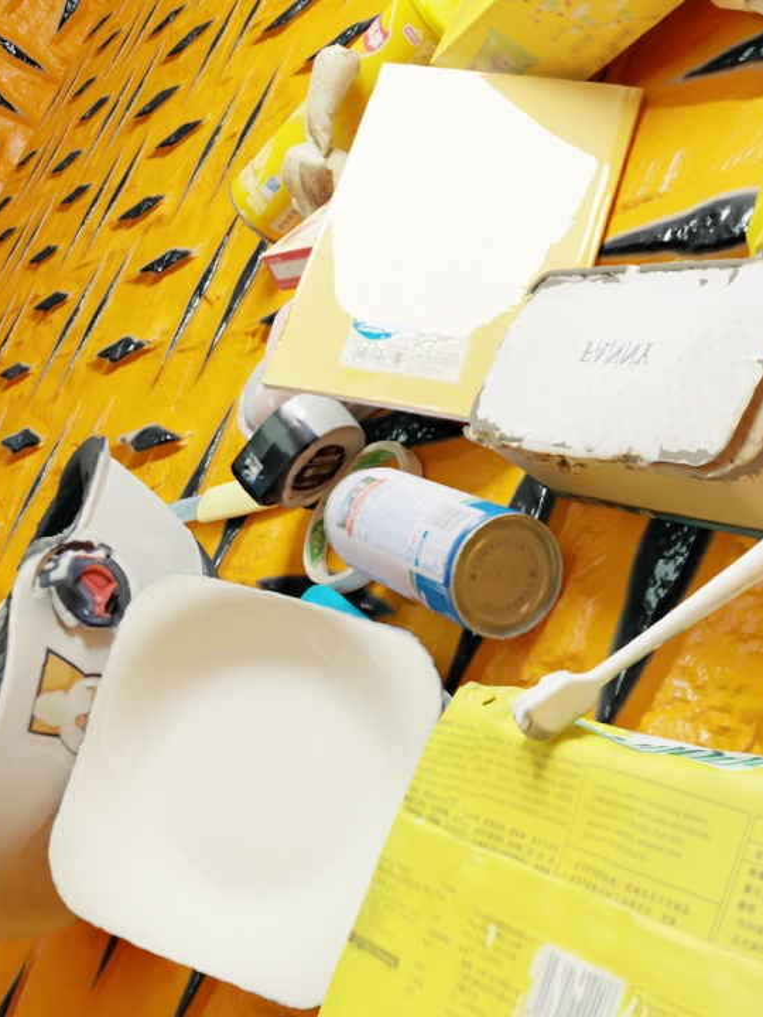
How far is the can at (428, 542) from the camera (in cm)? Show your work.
Edge pixels: (332, 489), (556, 601)
Actual span ~ 11.2 cm
Span in the image = sqrt((556 - 332)**2 + (601 - 489)**2) = 250 px
Focal length ~ 1300 px
Distance from the camera = focal length * actual span / span in the image = 1300 * 11.2 / 250 = 58.2 cm
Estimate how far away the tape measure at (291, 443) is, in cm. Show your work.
Edge pixels: (346, 407), (253, 500)
Actual span ~ 7.3 cm
Span in the image = sqrt((346 - 253)**2 + (500 - 407)**2) = 132 px
Distance from the camera = focal length * actual span / span in the image = 1300 * 7.3 / 132 = 71.9 cm
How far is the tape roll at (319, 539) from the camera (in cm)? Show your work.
Edge pixels: (393, 440), (323, 585)
Actual span ~ 8.5 cm
Span in the image = sqrt((393 - 323)**2 + (585 - 440)**2) = 161 px
Distance from the camera = focal length * actual span / span in the image = 1300 * 8.5 / 161 = 68.6 cm
